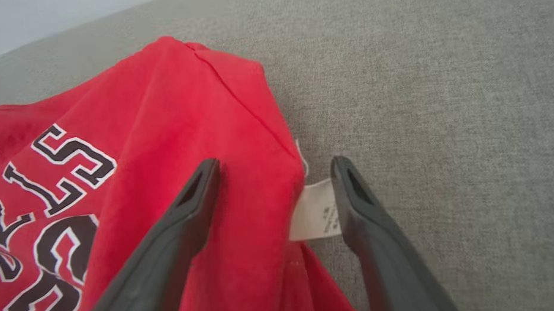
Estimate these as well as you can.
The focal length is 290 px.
Q: distance between the surface at (525,77) and the surface at (331,126) (inches)? Just the number.
Answer: 3.5
Give the depth of the surface at (438,80) relative to the camera. Report lengths in inches. Just the number.
Answer: 5.5
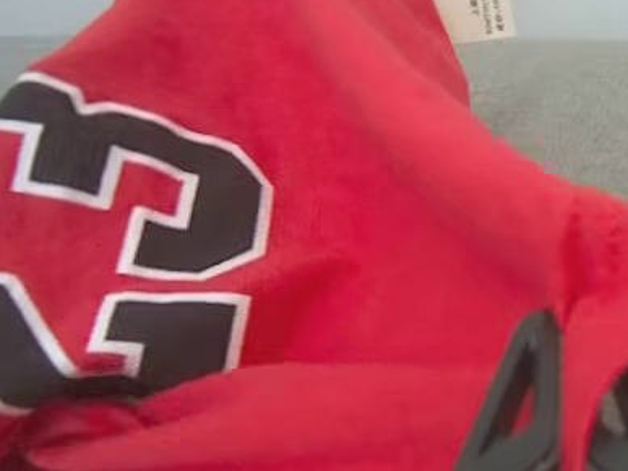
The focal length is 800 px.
Q: distance between the surface at (77,108) and the surface at (244,367) (inches)? Just the number.
Answer: 2.8
Give the depth of the surface at (260,85) relative to the camera. Report lengths in inches. Just the number.
Answer: 8.5
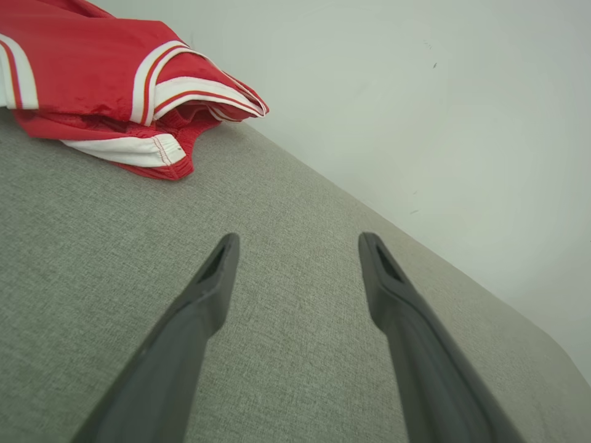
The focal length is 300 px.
Q: distance between the surface at (557,75) and the surface at (215,413) (inches)? Just the number.
Answer: 28.2
Give the depth of the surface at (69,395) relative to the camera. Report lengths in inches. Just the number.
Answer: 4.9
